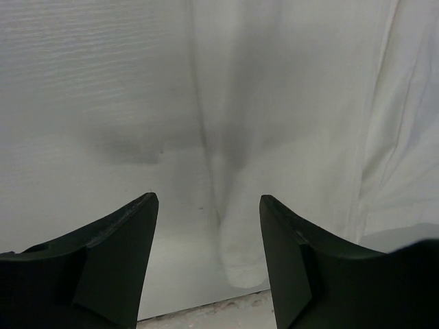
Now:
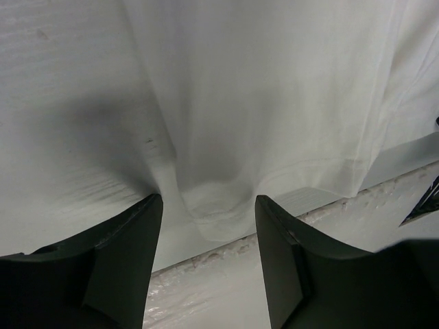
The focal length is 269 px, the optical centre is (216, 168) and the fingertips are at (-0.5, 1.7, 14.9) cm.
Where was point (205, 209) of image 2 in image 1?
[234, 261]
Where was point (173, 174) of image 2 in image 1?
[214, 235]
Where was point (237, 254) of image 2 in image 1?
[251, 307]
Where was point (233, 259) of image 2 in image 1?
[247, 310]
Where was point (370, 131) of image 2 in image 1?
[353, 216]
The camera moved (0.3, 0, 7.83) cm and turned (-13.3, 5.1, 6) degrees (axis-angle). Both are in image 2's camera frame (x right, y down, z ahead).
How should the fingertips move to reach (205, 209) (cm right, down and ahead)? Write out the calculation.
In image 1: (234, 261)
Lens distortion: too large to triangulate
Depth ≈ 16.9 cm
Right of the camera = (x − centre x) × depth / focal length = (205 − 216) × 16.9 / 269 = -0.7 cm
Down from the camera = (y − centre y) × depth / focal length = (209 − 168) × 16.9 / 269 = 2.6 cm
Offset = (right, down, depth) − fingertips = (-0.7, 2.6, 16.9) − (-0.5, 1.7, 14.9) = (-0.2, 0.9, 2.0) cm
Would the fingertips close on that exact spot? no
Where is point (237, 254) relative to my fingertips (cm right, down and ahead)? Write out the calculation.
In image 1: (251, 307)
Lens distortion: small
With the camera's turn undone = (251, 307) rotated by (13.3, -5.1, -6) degrees = (235, 232)
Parallax in y = 232 − 254 = -22 px
Pixels from centre = 232 − 168 = 64 px
Depth = (focal length × move down − pixels from centre × move ahead) / parallax = (269 × 0 − 64 × 7.83) / (-22) = (0 − 501.12) / (-22) = -501.12 / (-22) = 22.8 cm
Right of the camera = (x − centre x) × depth / focal length = (237 − 216) × 22.8 / 269 = 1.8 cm
Down from the camera = (y − centre y) × depth / focal length = (254 − 168) × 22.8 / 269 = 7.3 cm
Offset = (right, down, depth) − fingertips = (1.8, 7.3, 22.8) − (-0.5, 1.7, 14.9) = (2.3, 5.6, 7.9) cm
Would the fingertips close on that exact spot? no
